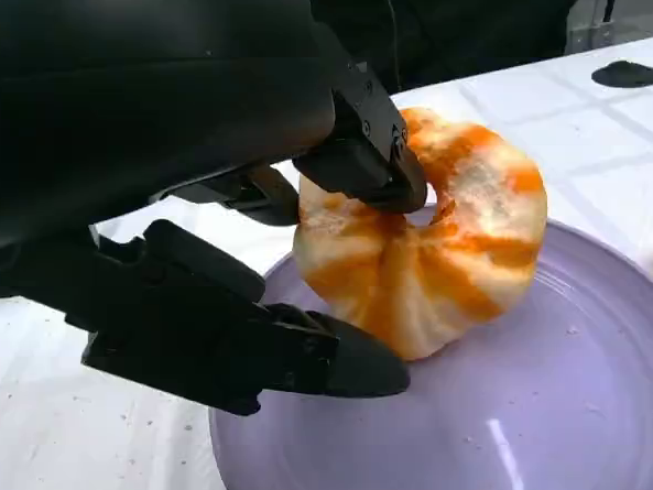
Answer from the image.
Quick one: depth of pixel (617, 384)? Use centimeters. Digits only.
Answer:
17.3
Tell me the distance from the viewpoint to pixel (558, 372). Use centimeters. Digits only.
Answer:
18.5
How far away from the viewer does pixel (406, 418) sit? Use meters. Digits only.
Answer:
0.182
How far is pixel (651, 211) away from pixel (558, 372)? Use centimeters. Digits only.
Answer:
14.3
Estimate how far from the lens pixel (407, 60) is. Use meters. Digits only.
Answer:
0.639
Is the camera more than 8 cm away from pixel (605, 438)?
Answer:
yes
